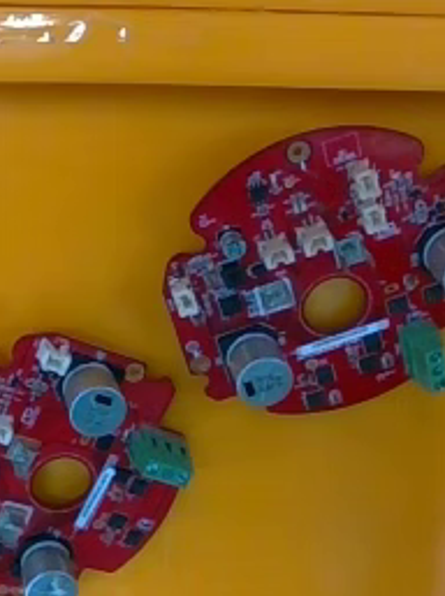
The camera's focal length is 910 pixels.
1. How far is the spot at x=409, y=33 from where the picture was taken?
0.190 m
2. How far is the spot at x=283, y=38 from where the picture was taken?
0.185 m
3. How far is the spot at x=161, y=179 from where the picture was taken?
0.257 m
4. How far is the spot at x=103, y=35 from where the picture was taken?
0.178 m
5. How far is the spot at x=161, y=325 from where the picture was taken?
0.273 m
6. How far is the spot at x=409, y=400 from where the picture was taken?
0.298 m
